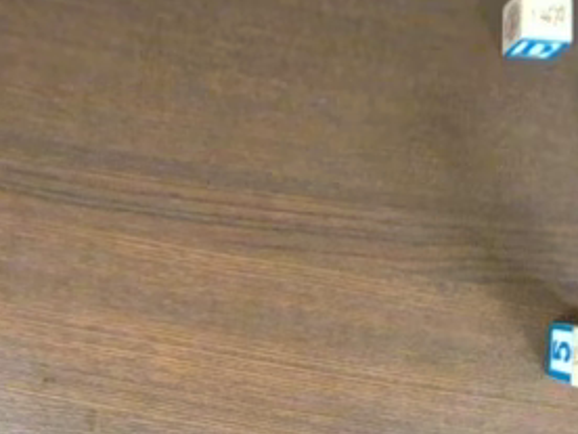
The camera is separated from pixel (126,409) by 14.6 in.
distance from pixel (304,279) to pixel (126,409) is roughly 4.7 in
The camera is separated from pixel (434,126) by 15.9 in.
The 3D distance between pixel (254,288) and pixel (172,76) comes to 5.2 in.
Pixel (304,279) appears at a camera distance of 15.2 in.
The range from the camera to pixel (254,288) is 15.1 in.
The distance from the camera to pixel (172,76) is 15.5 in.
